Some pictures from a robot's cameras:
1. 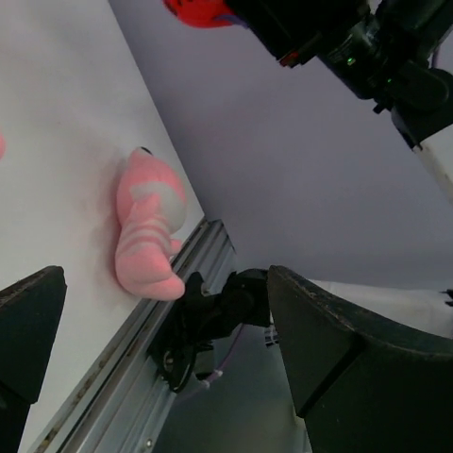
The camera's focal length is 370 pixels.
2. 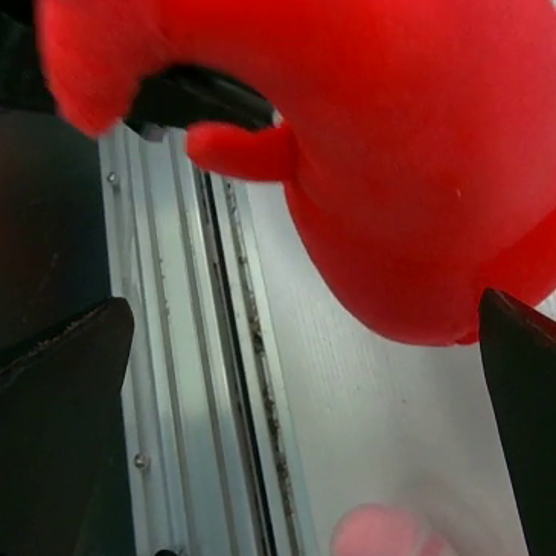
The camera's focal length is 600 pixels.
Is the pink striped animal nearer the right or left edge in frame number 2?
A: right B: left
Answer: A
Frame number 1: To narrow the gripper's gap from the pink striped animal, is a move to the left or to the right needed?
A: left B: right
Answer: A
